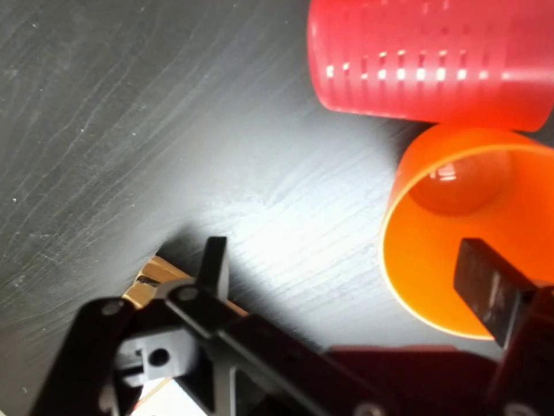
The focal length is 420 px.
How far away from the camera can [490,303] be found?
13.9cm

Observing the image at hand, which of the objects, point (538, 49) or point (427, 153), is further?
point (427, 153)

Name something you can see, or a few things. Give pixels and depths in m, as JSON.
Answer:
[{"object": "dark table", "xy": [62, 144], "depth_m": 0.273}, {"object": "orange cup", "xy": [528, 211], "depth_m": 0.196}, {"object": "pink cup", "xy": [436, 58], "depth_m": 0.149}]

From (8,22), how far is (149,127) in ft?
0.337

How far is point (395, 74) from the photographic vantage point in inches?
6.16

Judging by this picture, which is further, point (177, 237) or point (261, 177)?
point (177, 237)

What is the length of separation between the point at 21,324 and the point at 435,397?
0.372m

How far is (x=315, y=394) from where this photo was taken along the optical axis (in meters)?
0.073

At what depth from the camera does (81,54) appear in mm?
245

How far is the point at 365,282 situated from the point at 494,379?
0.191 meters

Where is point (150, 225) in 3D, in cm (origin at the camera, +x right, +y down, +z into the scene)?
(-8.6, 1.2, 28.4)

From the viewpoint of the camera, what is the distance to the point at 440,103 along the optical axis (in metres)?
0.161

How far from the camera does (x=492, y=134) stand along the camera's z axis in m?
0.156

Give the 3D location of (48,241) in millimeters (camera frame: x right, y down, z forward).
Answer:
(-170, 25, 310)

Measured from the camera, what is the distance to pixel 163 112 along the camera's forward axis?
0.249 meters

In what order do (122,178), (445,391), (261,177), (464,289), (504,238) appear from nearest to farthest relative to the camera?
(445,391), (464,289), (504,238), (261,177), (122,178)

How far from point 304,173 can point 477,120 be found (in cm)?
10.3

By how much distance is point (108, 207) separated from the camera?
28.5 cm
